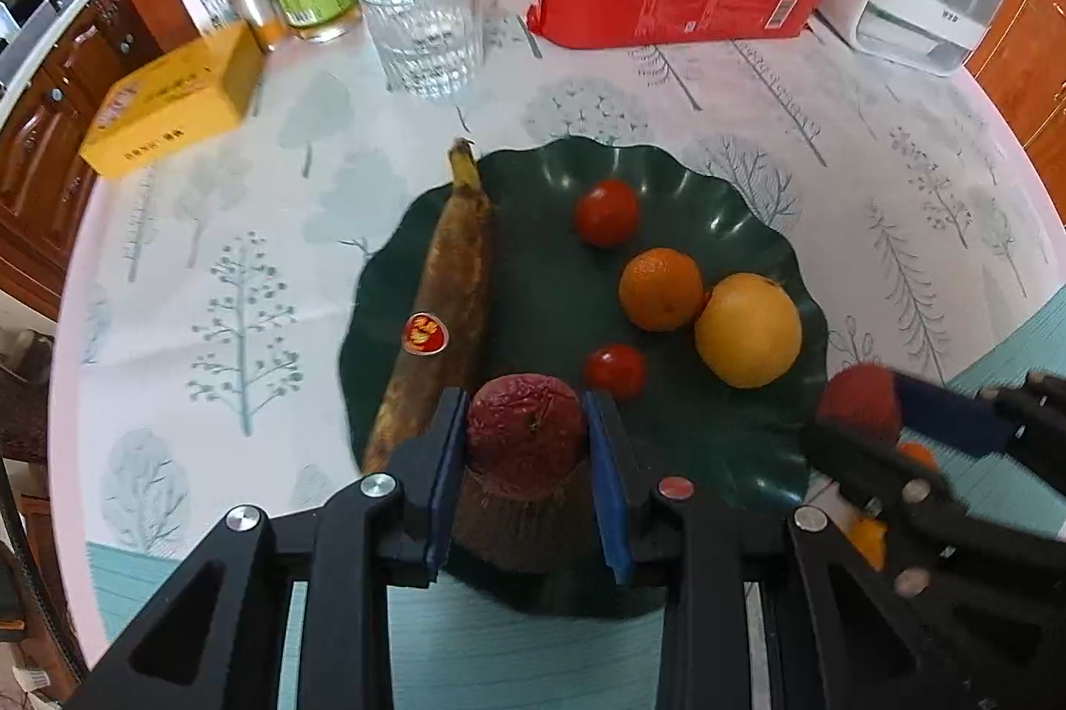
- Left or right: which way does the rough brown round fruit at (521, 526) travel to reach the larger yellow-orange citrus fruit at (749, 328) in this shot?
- right
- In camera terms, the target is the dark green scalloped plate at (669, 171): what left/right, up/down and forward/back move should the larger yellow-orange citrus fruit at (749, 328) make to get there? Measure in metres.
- left 0.014 m; up 0.083 m; forward 0.065 m
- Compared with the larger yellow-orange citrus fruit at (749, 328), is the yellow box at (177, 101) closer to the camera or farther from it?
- farther
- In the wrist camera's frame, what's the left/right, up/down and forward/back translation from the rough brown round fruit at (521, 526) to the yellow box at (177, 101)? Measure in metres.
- left 0.269 m; up 0.227 m; forward 0.119 m
